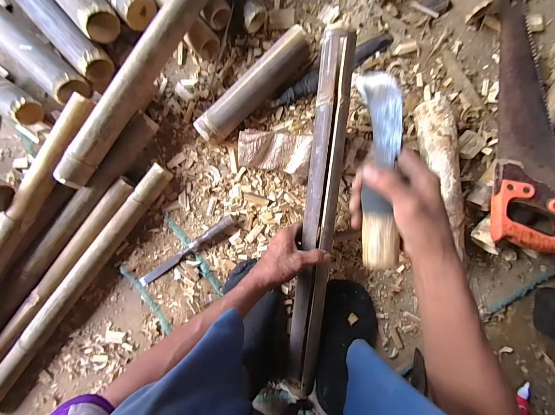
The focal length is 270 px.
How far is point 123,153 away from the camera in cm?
53.0

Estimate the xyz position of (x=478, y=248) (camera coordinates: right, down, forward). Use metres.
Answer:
(0.399, 0.082, 0.535)

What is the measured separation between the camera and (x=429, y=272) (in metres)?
0.31

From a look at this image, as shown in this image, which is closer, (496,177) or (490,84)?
(496,177)

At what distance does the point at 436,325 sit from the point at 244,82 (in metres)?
0.48

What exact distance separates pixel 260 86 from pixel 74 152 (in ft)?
1.16

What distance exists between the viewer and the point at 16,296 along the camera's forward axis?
0.54 metres

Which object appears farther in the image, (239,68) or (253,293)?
(239,68)

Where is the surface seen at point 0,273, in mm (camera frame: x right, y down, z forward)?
(-526, 126, 511)

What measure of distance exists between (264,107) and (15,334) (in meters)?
0.68

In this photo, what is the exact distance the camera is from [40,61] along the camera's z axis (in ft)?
1.59

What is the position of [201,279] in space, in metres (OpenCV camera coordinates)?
(-0.157, 0.149, 0.560)

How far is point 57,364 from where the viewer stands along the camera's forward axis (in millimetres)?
569

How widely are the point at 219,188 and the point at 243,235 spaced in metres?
0.11

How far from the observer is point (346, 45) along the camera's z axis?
43.6cm

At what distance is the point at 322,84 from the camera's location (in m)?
0.46

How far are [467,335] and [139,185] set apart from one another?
0.56 metres

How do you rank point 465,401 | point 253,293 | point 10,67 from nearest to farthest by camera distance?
point 465,401 → point 253,293 → point 10,67

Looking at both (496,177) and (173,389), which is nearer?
(173,389)

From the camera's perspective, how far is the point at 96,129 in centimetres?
47.4

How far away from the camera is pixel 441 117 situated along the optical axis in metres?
0.48

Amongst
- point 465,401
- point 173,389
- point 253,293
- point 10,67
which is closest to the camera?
point 173,389

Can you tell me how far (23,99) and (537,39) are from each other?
1.00 meters
